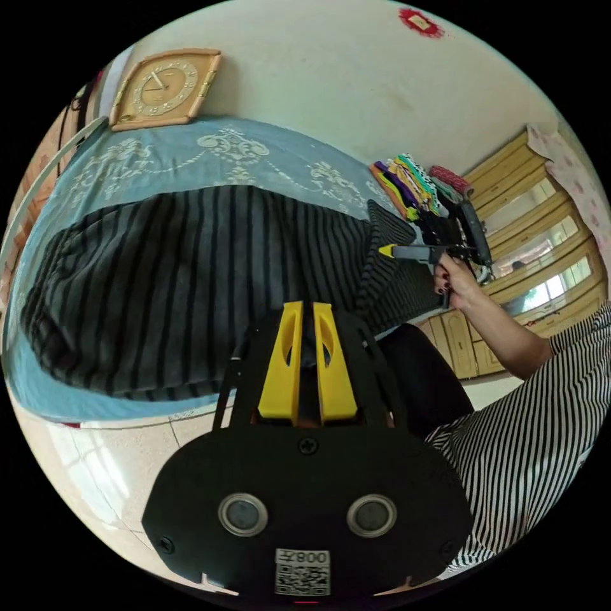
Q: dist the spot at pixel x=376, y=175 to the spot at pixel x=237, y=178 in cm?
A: 114.1 cm
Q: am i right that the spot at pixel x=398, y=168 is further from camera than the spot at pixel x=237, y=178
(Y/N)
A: Y
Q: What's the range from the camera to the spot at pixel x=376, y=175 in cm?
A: 106.3 cm
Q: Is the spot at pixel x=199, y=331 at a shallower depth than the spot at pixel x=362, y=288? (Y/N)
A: Y
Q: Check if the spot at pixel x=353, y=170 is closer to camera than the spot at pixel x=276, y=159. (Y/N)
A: N
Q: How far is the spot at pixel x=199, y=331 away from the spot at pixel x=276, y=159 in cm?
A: 72.8 cm
